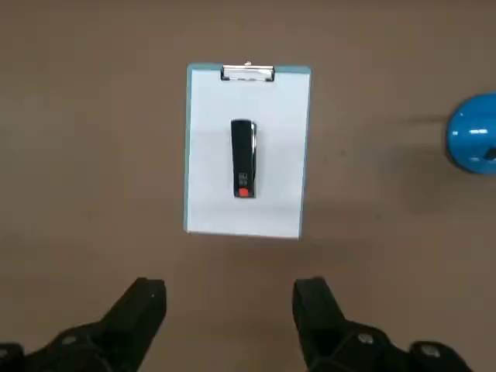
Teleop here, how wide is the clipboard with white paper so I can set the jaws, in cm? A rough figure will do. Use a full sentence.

Side to side, the width of the clipboard with white paper is about 22cm.

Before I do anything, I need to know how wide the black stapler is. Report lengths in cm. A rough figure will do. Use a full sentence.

The width of the black stapler is 4cm.

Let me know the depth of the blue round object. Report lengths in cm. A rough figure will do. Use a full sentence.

Looking through the camera, the blue round object is about 50cm away.

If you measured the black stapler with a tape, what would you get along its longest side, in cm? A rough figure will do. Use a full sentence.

In real life, the black stapler is about 13cm long.

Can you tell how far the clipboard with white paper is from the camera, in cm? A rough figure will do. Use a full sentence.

The camera's distance to the clipboard with white paper comes out to 53cm.

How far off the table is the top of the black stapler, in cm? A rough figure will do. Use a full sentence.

Measured up from the table, the highest point of the black stapler is at 7cm.

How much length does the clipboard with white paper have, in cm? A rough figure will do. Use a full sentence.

The estimated length of the clipboard with white paper is 31cm.

